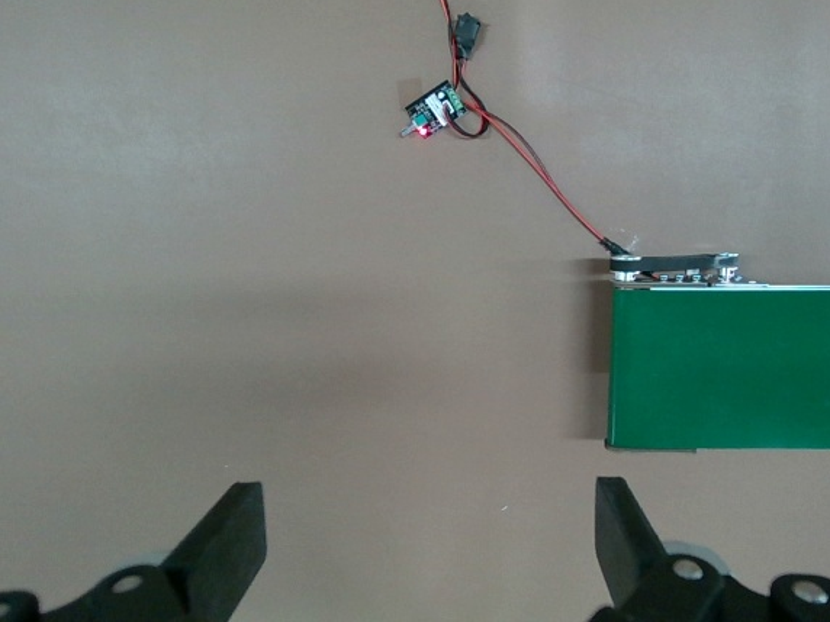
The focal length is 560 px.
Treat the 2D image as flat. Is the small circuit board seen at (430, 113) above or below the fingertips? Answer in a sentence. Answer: In the 2D image, the small circuit board seen at (430, 113) is above the fingertips.
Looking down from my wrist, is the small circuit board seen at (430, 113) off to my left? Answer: yes
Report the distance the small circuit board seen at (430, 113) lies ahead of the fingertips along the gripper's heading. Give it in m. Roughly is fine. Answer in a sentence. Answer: The small circuit board seen at (430, 113) lies ahead of the gripper tips, along the gripper axis, by 0.39m.
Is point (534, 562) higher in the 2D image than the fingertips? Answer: No.
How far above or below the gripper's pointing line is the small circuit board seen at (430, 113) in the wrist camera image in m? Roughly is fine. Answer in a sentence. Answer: To line the gripper up with the small circuit board seen at (430, 113) in its own frame, it must move 0.19m up.
